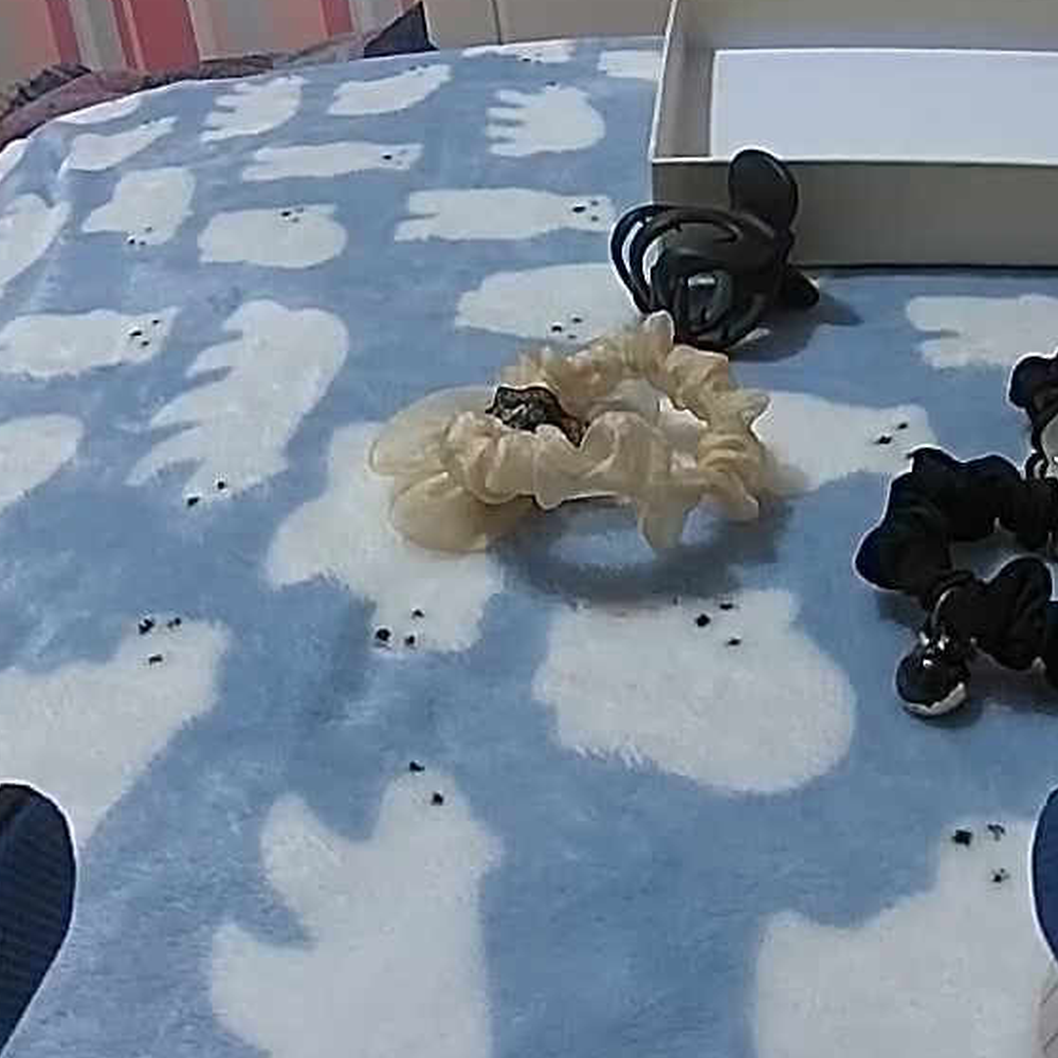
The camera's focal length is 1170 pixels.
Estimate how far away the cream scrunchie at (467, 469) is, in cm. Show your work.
Actual span: about 8.5 cm
Edge pixels: (390, 509), (767, 402)
Apparent span = sqrt((767 - 390)^2 + (509 - 402)^2) = 392 px
Distance from the camera = focal length * actual span / apparent span = 1170 * 8.5 / 392 = 25.4 cm
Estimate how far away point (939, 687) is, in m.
0.195
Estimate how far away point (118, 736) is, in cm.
21.3
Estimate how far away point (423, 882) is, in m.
0.182
